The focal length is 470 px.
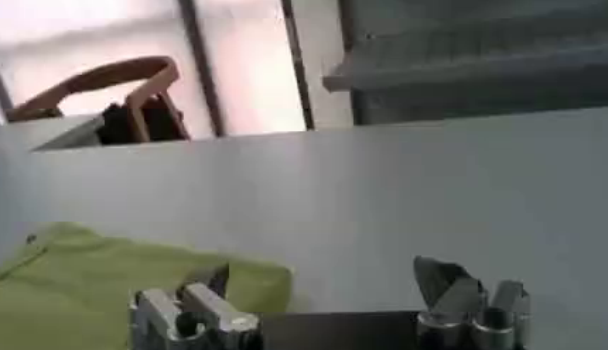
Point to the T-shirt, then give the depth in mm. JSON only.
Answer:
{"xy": [27, 330], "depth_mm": 333}

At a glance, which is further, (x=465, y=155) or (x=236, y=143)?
(x=236, y=143)

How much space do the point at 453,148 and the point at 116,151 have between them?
48.2cm

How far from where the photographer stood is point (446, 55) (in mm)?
1070

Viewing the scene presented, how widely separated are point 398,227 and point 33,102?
1.81 meters

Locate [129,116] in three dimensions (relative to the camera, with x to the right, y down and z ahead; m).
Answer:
(-0.563, -0.189, 1.520)

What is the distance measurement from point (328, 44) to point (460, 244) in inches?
51.32

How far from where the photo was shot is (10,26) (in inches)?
84.84

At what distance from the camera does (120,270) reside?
0.38 metres

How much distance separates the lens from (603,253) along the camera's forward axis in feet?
0.94

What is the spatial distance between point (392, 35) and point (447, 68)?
0.41 metres

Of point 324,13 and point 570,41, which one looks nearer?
point 570,41

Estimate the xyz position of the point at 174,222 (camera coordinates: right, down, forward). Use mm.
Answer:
(-122, 45, 445)

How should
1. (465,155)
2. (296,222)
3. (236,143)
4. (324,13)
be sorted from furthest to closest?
(324,13) → (236,143) → (465,155) → (296,222)

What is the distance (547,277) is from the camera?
27.6 centimetres

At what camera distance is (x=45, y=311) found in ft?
1.16

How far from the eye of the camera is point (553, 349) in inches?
9.06

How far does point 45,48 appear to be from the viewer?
84.67 inches
